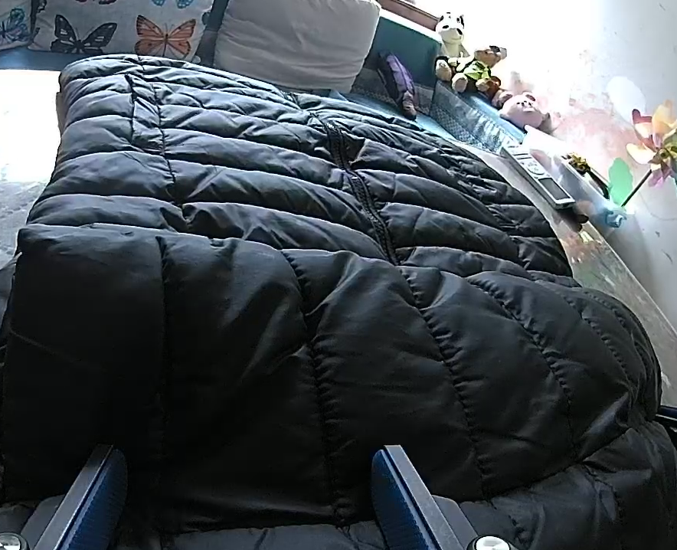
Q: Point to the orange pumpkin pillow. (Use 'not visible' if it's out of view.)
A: not visible
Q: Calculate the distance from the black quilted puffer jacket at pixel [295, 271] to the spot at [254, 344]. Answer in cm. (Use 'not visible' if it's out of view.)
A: approx. 3.4 cm
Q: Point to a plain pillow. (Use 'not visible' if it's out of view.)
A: [295, 22]
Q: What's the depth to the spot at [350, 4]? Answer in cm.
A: approx. 179.4 cm
